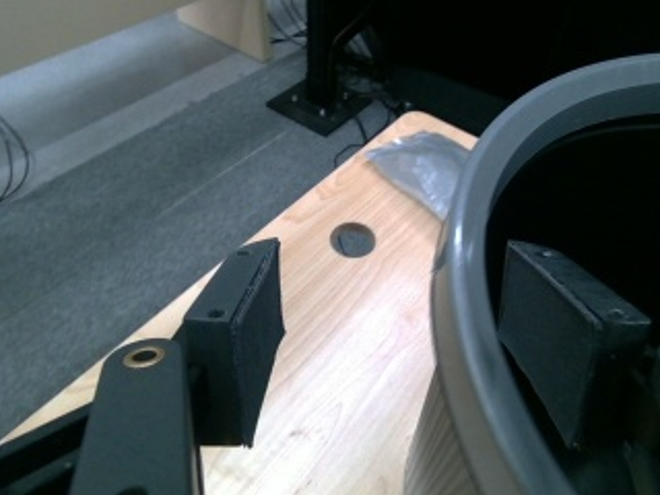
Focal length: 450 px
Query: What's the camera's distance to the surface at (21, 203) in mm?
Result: 1431
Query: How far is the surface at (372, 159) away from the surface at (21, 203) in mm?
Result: 1337
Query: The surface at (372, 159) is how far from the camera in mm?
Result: 556
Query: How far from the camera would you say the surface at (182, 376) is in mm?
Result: 65
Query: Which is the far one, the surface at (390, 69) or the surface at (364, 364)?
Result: surface at (390, 69)
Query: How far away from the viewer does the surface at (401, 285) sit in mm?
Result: 450
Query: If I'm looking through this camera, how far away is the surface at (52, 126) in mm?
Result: 1672
